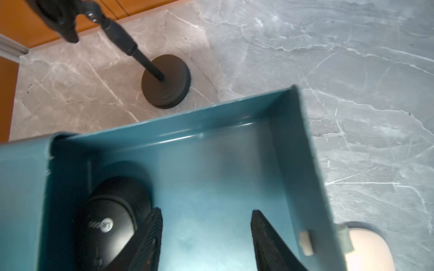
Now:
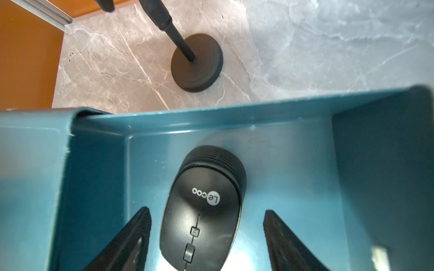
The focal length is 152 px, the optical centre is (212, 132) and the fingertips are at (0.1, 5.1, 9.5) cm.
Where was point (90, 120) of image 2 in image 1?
[69, 141]
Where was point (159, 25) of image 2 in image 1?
[126, 51]
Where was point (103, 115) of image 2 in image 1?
[80, 134]
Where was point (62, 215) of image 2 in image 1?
[46, 234]
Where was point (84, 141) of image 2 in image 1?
[61, 163]
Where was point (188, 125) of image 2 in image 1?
[154, 138]
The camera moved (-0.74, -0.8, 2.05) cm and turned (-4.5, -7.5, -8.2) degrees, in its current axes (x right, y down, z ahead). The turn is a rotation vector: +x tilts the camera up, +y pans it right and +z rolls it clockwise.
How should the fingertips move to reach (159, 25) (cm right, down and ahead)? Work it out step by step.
Same point in image 1: (126, 51)
Lens distortion: small
With the camera's turn undone = (126, 51) rotated by (4.5, 7.5, 8.2) degrees = (160, 30)
Shift in y = 30 - 25 = 5 px, too small to triangulate
Depth by eye ≈ 21.6 cm
Right of the camera ≈ -7.4 cm
Down from the camera ≈ -14.2 cm
Offset = (right, down, depth) - fingertips = (-7.4, -14.2, 21.6) - (0.1, 5.1, 9.5) = (-7.5, -19.3, 12.1) cm
Would closing now pinch that exact spot? no
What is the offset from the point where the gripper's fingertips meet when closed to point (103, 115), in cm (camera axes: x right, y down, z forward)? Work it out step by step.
Same point in image 1: (80, 134)
Lens distortion: small
With the camera's turn undone = (80, 134) rotated by (4.5, 7.5, 8.2) degrees = (113, 107)
Shift in x = 113 - 103 = 10 px
Pixels from centre = 113 - 212 = -99 px
Depth = (focal length · move right - pixels from centre · move ahead) / shift = (152 · (-0.74) - (-99) · 2.05) / 10 = (-112.48 - (-202.95)) / 10 = 90.47 / 10 = 9.0 cm
Right of the camera = (x - centre x) · depth / focal length = (103 - 212) · 9.0 / 152 = -6.5 cm
Down from the camera = (y - centre y) · depth / focal length = (115 - 132) · 9.0 / 152 = -1.0 cm
Offset = (right, down, depth) - fingertips = (-6.5, -1.0, 9.0) - (0.1, 5.1, 9.5) = (-6.6, -6.1, -0.5) cm
Would closing now pinch that exact spot? no
